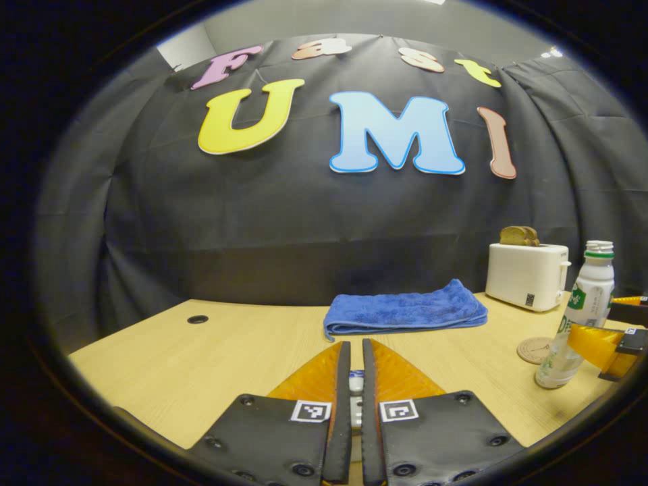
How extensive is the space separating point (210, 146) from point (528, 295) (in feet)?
3.151

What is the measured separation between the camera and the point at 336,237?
0.528m

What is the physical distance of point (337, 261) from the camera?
0.535 metres

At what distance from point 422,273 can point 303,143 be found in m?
0.507

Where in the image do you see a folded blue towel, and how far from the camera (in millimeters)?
(405, 310), 398 millimeters

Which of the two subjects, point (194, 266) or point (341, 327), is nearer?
point (341, 327)

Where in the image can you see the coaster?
(532, 349)

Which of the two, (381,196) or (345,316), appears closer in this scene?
(345,316)

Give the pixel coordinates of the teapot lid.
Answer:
[356,383]

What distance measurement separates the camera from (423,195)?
505 millimetres

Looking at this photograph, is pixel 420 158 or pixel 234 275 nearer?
pixel 420 158

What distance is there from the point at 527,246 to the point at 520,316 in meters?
0.189

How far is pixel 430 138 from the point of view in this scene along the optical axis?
0.496 m

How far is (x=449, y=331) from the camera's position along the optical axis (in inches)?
13.09

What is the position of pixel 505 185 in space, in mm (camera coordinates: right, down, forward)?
(575, -219, 490)

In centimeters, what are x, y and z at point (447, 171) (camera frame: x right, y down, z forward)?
(33.1, -22.8, 49.5)

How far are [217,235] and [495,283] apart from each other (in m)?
0.777

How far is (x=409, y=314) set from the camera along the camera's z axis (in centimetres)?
38.0

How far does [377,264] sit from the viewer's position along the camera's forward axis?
52.7cm

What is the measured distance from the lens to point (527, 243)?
1.097 feet
